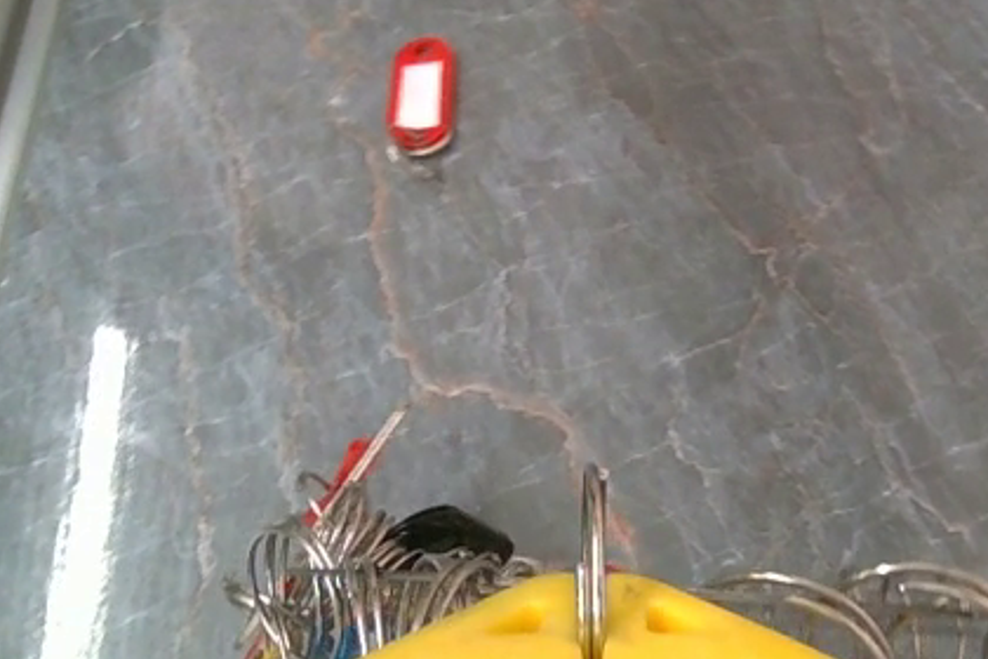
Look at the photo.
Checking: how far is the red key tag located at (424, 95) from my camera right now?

Roughly 321 millimeters

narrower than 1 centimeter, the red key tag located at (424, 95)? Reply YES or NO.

NO

